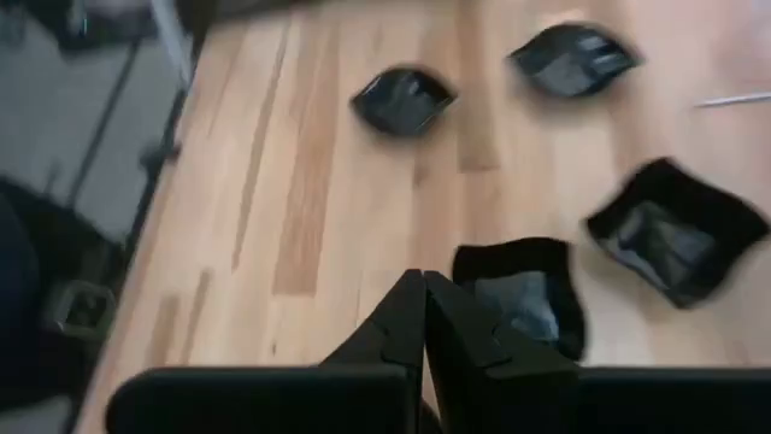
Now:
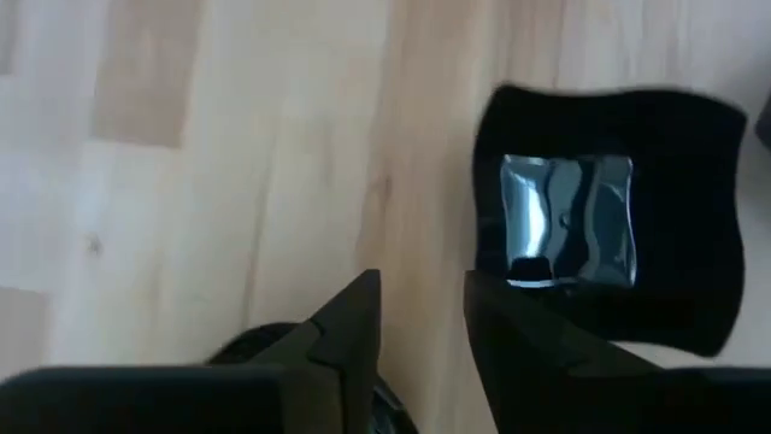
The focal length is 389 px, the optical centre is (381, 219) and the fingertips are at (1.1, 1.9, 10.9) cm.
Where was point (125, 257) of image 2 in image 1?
[289, 352]
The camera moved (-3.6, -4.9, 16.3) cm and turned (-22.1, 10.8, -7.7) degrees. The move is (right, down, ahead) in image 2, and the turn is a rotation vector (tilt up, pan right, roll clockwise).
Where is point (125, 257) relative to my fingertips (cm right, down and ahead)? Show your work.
Same point in image 1: (289, 352)
Lens distortion: small
Without the rotation = (289, 352) rotated by (22.1, -10.8, 7.7) degrees = (206, 182)
Disparity in x = 206 - 125 = 81 px
Pixels from centre = 206 - 381 = -175 px
Depth = (focal length * move right - pixels from centre * move ahead) / disparity = (389 * (-3.6) - (-175) * 16.3) / 81 = (-1400.4 - (-2852.5)) / 81 = 1452.1 / 81 = 17.9 cm
Right of the camera = (x - centre x) * depth / focal length = (125 - 381) * 17.9 / 389 = -11.8 cm
Down from the camera = (y - centre y) * depth / focal length = (257 - 219) * 17.9 / 389 = 1.7 cm
From the fingertips = (right, down, depth) - fingertips = (-11.8, 1.7, 17.9) - (1.1, 1.9, 10.9) = (-12.9, -0.2, 7.0) cm
Between the fingers? no
